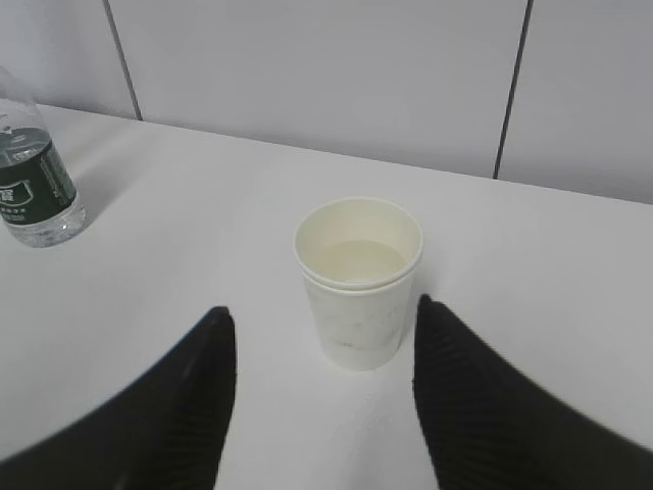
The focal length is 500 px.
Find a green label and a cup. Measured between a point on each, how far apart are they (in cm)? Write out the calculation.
Green label: at (37, 189), depth ≈ 38.8 cm
Cup: at (359, 245), depth ≈ 31.0 cm
Offset in the image plane ≈ 24.7 cm
Depth offset = 38.8 - 31.0 = 7.8 cm
Distance = √(offset in the image plane² + depth offset²) = √(24.7² + 7.8²) = 25.9 cm
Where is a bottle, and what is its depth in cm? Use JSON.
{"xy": [42, 209], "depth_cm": 39.7}
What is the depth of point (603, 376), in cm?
29.2
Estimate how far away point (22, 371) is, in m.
0.323
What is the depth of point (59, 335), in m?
0.344
